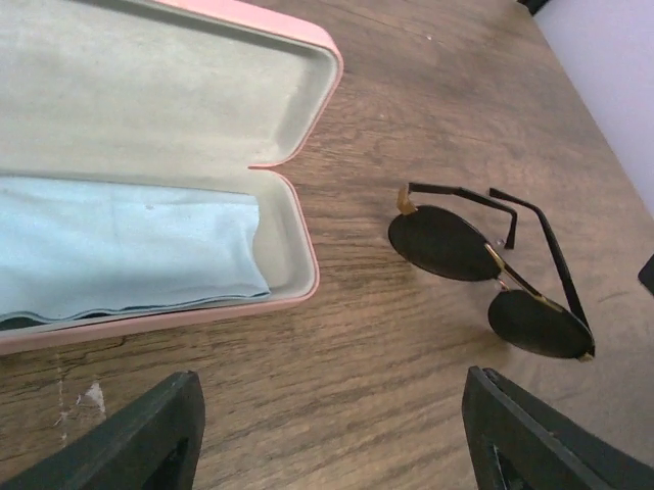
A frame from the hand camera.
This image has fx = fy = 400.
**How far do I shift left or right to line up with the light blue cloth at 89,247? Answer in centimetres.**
Best guess: 9.1cm to the left.

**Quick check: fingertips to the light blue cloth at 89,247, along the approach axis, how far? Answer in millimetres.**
Approx. 63mm.

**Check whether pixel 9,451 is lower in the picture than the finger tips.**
Yes.

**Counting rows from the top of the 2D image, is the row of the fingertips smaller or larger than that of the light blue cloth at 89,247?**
The row number is larger for the fingertips.

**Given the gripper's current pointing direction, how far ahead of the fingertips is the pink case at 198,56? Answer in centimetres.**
Roughly 9.3cm.

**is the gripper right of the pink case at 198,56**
yes

